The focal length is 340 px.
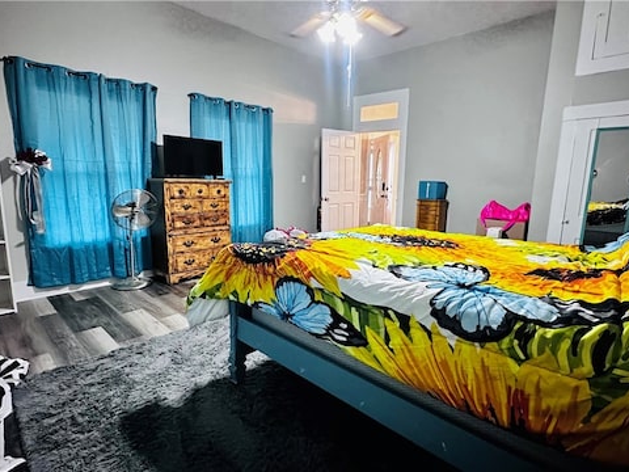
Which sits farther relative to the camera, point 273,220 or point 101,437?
point 273,220

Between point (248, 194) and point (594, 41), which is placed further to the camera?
point (248, 194)

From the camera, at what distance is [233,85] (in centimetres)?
423

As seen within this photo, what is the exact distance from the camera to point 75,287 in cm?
334

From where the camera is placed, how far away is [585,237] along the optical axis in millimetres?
3029

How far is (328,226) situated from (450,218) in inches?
71.2

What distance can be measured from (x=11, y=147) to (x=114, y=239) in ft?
3.54

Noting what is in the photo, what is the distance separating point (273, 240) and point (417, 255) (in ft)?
2.66

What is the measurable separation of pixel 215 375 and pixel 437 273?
1389mm

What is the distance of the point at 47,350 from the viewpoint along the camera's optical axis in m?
2.23

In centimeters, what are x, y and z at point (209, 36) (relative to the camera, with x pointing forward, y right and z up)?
(395, -120, 230)

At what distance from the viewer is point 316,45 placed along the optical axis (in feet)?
15.2

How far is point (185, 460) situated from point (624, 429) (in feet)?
4.77

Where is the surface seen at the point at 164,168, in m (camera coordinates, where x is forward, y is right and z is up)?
(3.62, -1.57, 0.71)

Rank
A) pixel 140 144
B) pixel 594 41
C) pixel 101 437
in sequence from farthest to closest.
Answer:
pixel 140 144
pixel 594 41
pixel 101 437

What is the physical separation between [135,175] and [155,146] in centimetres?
38

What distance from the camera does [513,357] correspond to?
2.91ft

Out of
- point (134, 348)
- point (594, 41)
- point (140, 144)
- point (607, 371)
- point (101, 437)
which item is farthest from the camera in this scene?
point (140, 144)

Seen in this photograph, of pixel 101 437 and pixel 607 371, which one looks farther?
pixel 101 437

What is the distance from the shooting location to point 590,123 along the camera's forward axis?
2863mm

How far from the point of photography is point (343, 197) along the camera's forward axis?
5.44m

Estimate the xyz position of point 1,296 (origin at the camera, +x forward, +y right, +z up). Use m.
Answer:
(2.87, -2.54, -0.50)

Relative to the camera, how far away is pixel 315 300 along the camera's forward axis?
55.3 inches
